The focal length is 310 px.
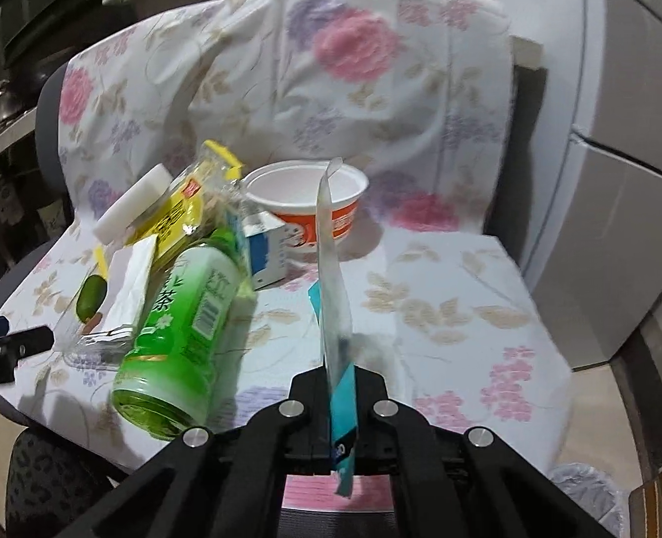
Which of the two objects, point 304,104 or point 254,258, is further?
point 304,104

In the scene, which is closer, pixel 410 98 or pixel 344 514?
pixel 344 514

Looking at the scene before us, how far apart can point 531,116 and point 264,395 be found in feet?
1.978

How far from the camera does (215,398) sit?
20.7cm

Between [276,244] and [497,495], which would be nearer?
[497,495]

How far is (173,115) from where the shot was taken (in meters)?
0.352

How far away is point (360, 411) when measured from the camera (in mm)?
80

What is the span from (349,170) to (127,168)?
34.8 cm

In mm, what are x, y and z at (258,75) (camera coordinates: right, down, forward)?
(-95, -252, 334)

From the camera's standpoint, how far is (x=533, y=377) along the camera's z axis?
0.651ft

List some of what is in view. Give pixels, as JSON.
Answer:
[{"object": "bag-lined bin", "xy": [586, 494]}]

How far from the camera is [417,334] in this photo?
254mm

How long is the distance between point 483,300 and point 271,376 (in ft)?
0.694

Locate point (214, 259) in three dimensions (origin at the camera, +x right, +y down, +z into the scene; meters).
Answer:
(-0.099, -0.008, 0.248)

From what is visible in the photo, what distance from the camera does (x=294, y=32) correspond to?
309 mm

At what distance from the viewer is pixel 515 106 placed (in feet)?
1.477

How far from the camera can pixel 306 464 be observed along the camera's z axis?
65 millimetres

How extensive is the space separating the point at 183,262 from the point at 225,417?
130 mm
